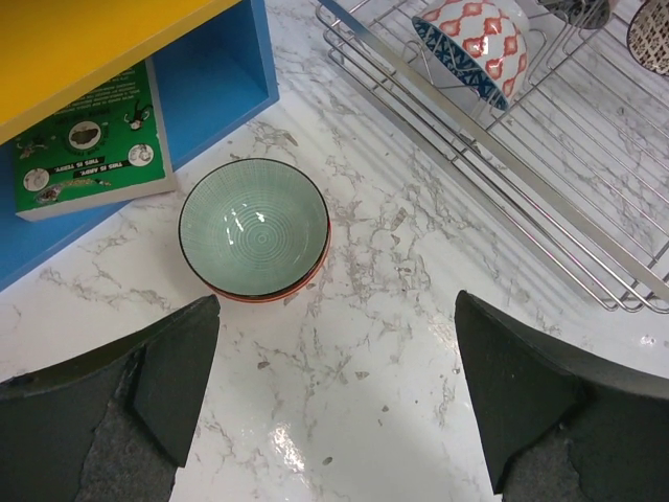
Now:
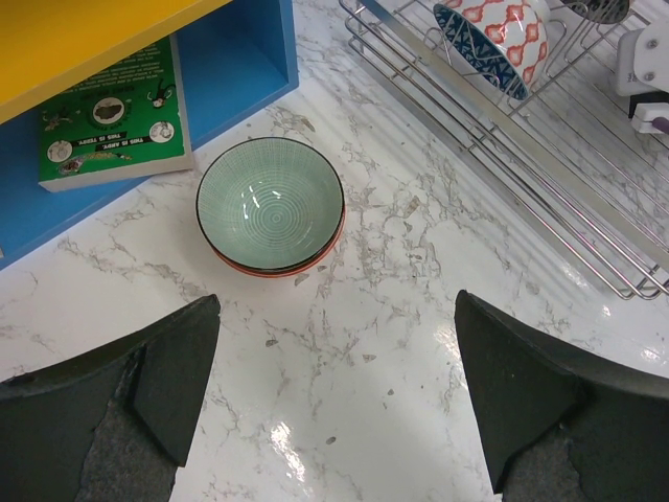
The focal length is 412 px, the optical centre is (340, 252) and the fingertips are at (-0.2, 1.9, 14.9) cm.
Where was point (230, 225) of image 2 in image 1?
[215, 249]
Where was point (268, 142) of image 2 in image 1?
[249, 164]
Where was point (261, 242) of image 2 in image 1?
[248, 264]
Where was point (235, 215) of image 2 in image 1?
[220, 239]
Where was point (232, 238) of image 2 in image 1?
[217, 263]
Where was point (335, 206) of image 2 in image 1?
[320, 224]
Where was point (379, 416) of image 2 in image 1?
[375, 433]
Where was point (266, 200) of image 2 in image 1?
[250, 221]
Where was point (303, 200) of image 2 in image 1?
[288, 219]
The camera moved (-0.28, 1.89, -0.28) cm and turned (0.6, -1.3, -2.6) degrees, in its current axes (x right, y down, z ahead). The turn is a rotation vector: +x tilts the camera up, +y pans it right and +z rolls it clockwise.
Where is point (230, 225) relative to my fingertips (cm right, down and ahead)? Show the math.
Same point in image 1: (215, 249)
Lens distortion: small
With the camera's turn undone = (215, 249) rotated by (-0.6, 1.3, 2.6) degrees = (225, 248)
Parallax in y = 248 - 225 = 23 px
Pixels from centre = 248 - 252 = -4 px
Depth = (focal length * move down - pixels from centre * move ahead) / parallax = (412 * 1.89 - (-4) * (-0.28)) / 23 = (778.68 - 1.12) / 23 = 777.56 / 23 = 33.8 cm
Right of the camera = (x - centre x) * depth / focal length = (230 - 340) * 33.8 / 412 = -9.0 cm
Down from the camera = (y - centre y) * depth / focal length = (225 - 252) * 33.8 / 412 = -2.2 cm
Offset = (right, down, depth) - fingertips = (-9.0, -2.2, 33.8) - (-0.2, 1.9, 14.9) = (-8.8, -4.1, 18.9) cm
Between the fingers? no
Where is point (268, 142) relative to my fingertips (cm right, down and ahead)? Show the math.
Same point in image 1: (249, 164)
Lens distortion: small
With the camera's turn undone = (249, 164) rotated by (-0.6, 1.3, 2.6) degrees = (263, 165)
Parallax in y = 165 - 142 = 23 px
Pixels from centre = 165 - 252 = -87 px
Depth = (focal length * move down - pixels from centre * move ahead) / parallax = (412 * 1.89 - (-87) * (-0.28)) / 23 = (778.68 - 24.36) / 23 = 754.32 / 23 = 32.8 cm
Right of the camera = (x - centre x) * depth / focal length = (268 - 340) * 32.8 / 412 = -5.7 cm
Down from the camera = (y - centre y) * depth / focal length = (142 - 252) * 32.8 / 412 = -8.8 cm
Offset = (right, down, depth) - fingertips = (-5.7, -8.8, 32.8) - (-0.2, 1.9, 14.9) = (-5.5, -10.7, 17.9) cm
Between the fingers? no
